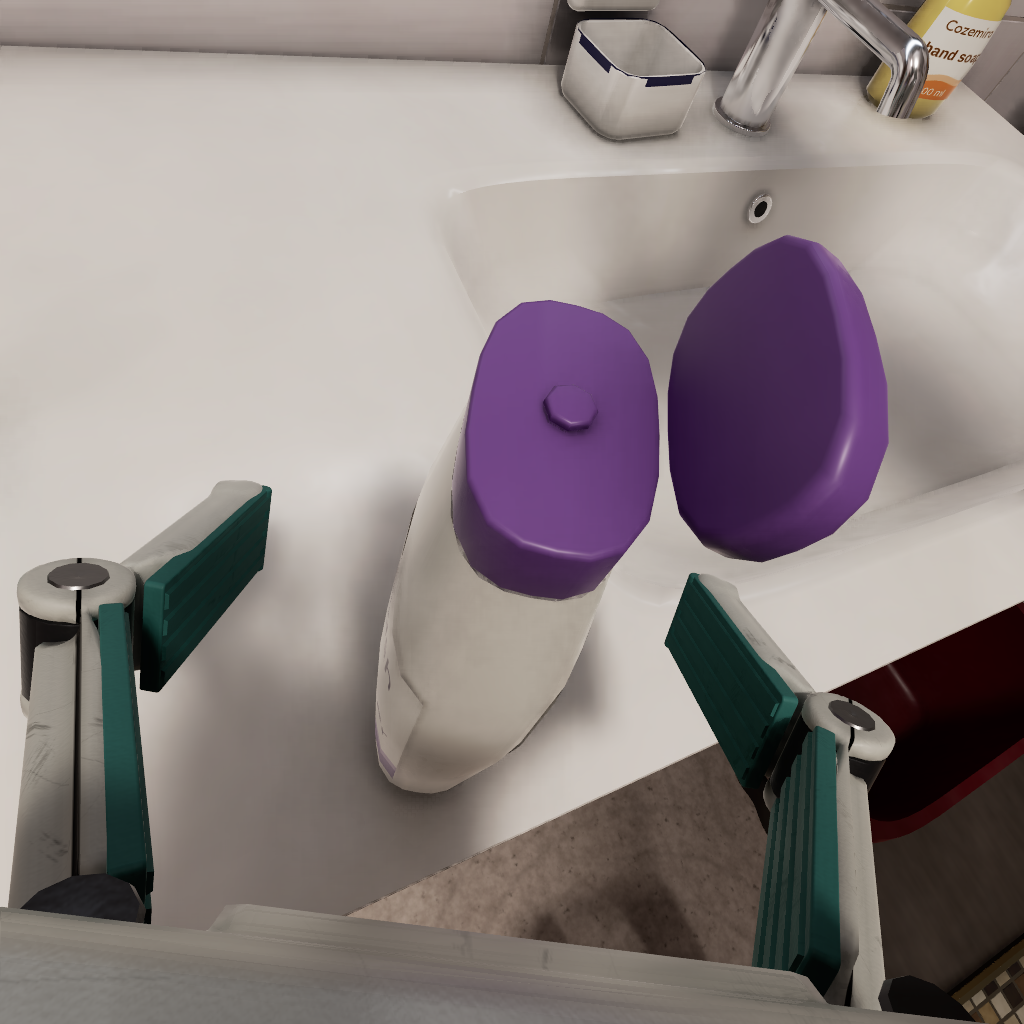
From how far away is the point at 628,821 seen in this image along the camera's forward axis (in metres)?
1.033

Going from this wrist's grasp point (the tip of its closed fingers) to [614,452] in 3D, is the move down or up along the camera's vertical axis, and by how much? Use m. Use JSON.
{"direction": "up", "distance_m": 0.028}

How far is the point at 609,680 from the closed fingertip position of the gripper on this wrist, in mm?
115

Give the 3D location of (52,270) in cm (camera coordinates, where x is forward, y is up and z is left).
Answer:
(30.4, 11.5, 22.0)

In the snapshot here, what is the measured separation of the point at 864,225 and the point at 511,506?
0.680 meters

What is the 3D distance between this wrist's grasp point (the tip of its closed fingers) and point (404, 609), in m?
0.056

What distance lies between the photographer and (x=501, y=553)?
8.3 cm

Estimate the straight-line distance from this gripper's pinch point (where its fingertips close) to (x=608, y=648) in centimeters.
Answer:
11.7

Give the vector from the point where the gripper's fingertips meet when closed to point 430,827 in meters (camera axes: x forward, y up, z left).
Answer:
(0.050, -0.090, 0.020)

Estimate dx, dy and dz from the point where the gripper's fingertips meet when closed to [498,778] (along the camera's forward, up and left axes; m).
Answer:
(0.063, -0.079, -0.004)

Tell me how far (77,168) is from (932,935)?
1475 millimetres

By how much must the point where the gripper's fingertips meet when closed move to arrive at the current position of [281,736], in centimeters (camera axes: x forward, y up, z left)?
(5.4, -6.0, 7.3)

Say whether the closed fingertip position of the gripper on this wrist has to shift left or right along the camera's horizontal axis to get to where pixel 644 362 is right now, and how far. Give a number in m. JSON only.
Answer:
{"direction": "right", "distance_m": 0.030}

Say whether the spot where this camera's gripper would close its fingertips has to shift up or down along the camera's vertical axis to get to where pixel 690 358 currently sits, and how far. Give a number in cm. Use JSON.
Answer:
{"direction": "up", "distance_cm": 4.2}

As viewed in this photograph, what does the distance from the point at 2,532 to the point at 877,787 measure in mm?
1216

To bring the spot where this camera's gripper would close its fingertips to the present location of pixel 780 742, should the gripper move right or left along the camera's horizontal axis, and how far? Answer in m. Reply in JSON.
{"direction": "right", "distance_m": 0.067}

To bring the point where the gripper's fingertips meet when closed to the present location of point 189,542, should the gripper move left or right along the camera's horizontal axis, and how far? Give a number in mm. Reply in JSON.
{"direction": "left", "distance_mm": 57}

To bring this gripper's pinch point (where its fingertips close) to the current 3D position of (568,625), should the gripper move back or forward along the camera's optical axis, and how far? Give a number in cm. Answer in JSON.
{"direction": "back", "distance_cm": 7.3}

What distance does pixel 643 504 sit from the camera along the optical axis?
0.086 m

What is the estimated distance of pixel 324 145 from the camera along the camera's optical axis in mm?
398
